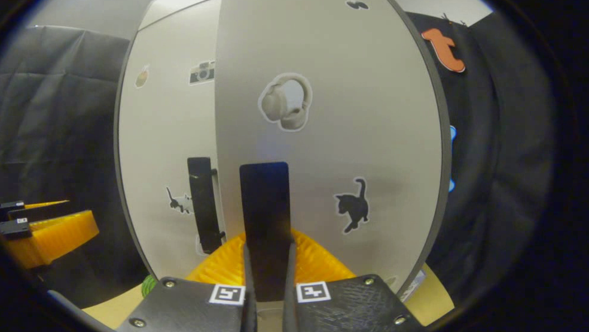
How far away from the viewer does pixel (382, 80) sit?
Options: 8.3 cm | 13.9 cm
13.9 cm
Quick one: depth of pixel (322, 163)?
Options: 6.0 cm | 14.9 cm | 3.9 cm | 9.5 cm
14.9 cm
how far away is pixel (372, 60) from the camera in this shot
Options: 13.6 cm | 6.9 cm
13.6 cm
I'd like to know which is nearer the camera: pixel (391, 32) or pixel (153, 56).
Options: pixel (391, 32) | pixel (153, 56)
pixel (391, 32)
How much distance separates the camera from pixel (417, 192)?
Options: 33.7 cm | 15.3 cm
15.3 cm
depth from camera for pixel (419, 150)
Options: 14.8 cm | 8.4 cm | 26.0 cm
14.8 cm
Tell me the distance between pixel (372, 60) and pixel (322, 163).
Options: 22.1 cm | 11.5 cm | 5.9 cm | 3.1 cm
11.5 cm
